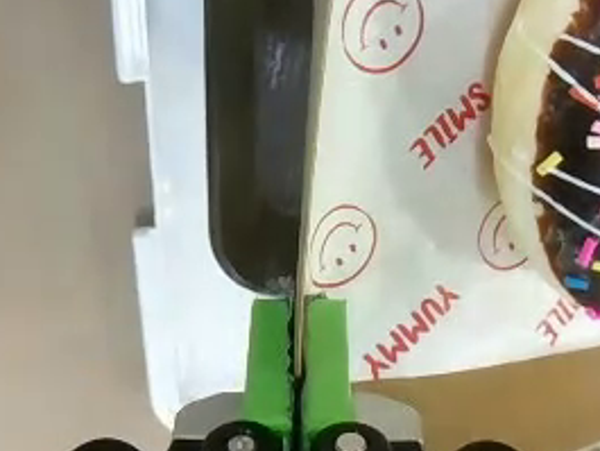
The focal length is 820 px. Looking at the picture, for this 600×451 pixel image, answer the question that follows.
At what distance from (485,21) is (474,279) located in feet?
0.215

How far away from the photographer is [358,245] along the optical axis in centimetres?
18.8

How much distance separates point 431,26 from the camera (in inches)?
6.80

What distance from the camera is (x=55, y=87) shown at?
0.482 meters

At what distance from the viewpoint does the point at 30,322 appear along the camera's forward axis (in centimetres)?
56.1

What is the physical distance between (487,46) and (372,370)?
8.5 centimetres

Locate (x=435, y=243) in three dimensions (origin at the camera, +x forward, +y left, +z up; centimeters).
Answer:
(19.6, -3.3, -0.5)

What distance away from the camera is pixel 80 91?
48.6cm

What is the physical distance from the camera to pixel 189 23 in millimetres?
466

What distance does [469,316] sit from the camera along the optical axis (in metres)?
0.209

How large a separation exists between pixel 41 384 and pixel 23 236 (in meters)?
0.129

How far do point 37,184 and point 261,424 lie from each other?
43.3 centimetres

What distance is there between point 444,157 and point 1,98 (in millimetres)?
370

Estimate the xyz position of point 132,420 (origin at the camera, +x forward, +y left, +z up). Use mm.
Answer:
(618, 128, -153)

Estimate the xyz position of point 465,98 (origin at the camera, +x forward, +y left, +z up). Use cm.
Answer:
(18.2, -3.8, 2.8)

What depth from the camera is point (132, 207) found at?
0.529m

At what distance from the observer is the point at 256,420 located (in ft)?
0.386
